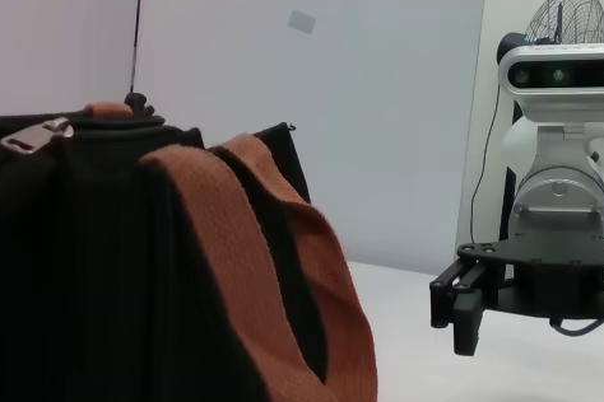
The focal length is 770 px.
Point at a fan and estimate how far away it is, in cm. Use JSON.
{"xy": [565, 15], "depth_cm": 274.0}
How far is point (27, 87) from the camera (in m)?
0.77
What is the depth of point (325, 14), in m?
0.90
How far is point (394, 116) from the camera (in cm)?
88.9
